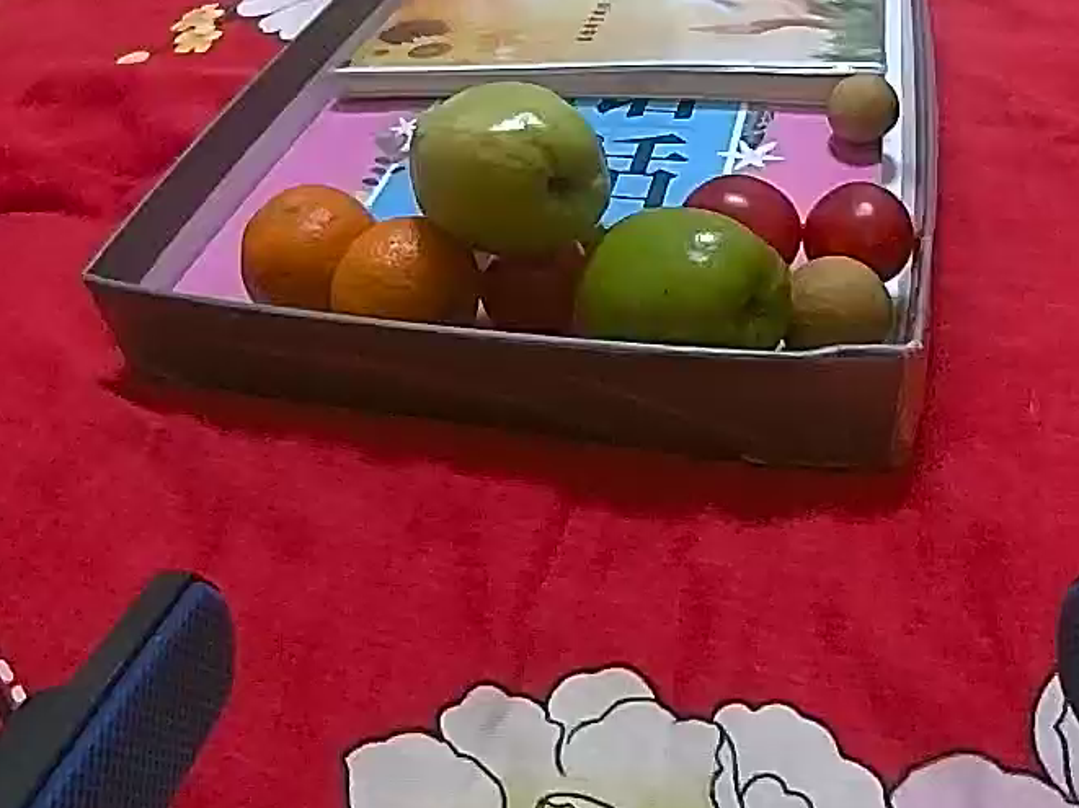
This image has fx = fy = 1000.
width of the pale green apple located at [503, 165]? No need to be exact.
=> Around 0.05 meters
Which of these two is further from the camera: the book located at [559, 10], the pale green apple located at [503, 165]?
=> The book
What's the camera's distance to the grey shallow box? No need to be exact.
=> Around 0.21 meters
